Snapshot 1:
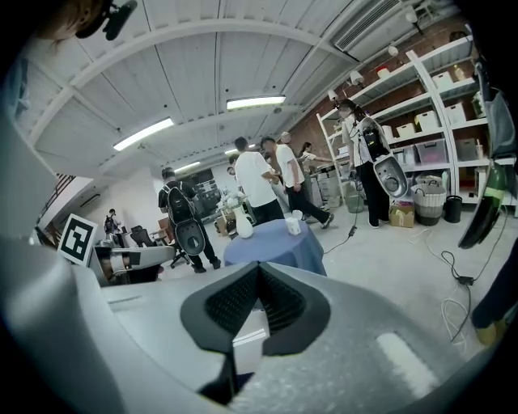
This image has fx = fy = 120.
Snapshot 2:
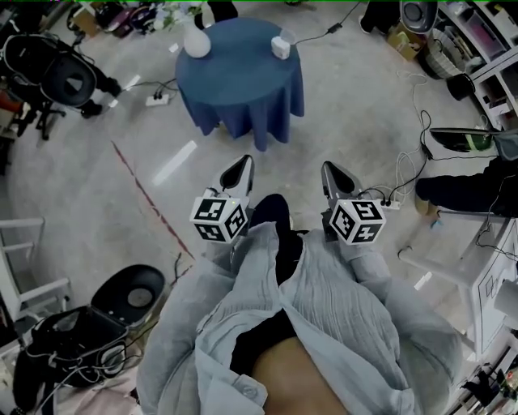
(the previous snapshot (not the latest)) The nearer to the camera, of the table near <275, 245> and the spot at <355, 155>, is the table near <275, 245>.
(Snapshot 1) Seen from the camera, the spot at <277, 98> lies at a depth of 1.90 metres.
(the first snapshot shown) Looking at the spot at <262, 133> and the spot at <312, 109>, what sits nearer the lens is the spot at <312, 109>.
